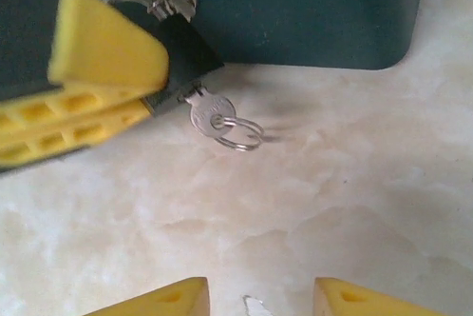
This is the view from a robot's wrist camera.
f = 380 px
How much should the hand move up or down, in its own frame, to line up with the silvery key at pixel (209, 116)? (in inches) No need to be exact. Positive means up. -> +1
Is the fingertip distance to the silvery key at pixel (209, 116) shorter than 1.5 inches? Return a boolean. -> False
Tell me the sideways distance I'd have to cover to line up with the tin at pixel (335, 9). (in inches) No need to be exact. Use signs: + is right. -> +1
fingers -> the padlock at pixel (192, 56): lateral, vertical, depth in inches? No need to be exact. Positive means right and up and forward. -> -1, +2, +3
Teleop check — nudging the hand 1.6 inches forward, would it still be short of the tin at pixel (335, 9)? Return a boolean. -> True
